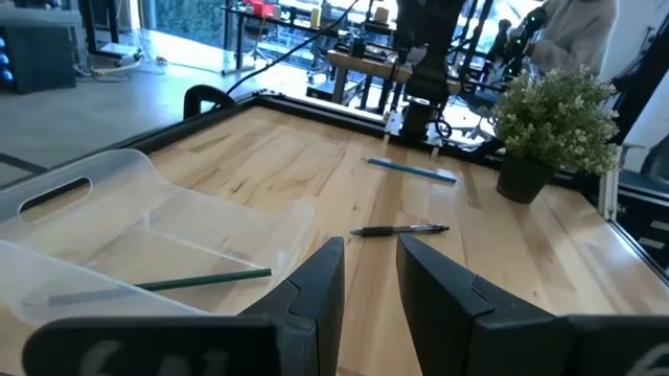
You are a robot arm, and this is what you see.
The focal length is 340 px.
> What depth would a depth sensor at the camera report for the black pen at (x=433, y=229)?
In this image, the depth of the black pen at (x=433, y=229) is roughly 44.6 centimetres.
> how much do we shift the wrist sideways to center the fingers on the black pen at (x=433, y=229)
The side-to-side move that centers the gripper on the black pen at (x=433, y=229) is 11.4 centimetres to the right.
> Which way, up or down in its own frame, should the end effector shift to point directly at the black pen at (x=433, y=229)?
To aim directly at the black pen at (x=433, y=229), the end effector must shift, in its own frame, down.
